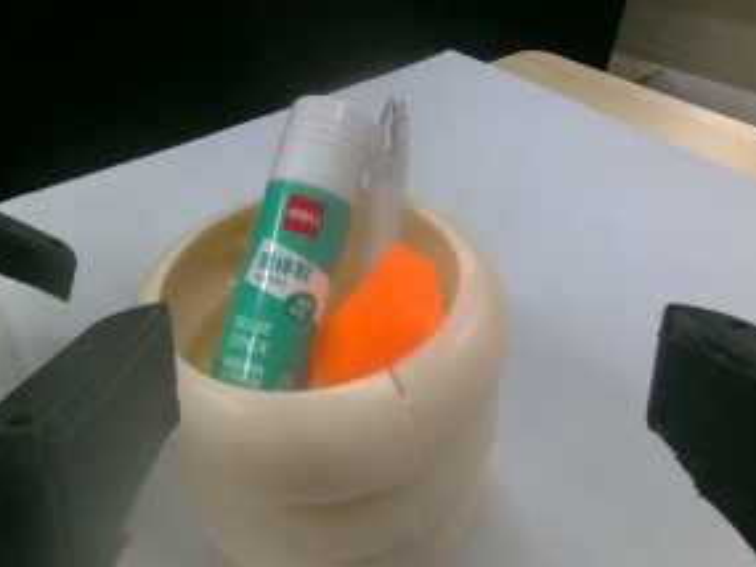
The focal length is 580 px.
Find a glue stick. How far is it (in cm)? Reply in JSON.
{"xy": [285, 279], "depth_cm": 14.7}
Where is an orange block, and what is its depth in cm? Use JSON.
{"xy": [391, 313], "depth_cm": 13.3}
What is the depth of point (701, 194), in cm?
32.3
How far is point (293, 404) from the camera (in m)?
0.12
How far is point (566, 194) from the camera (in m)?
0.33
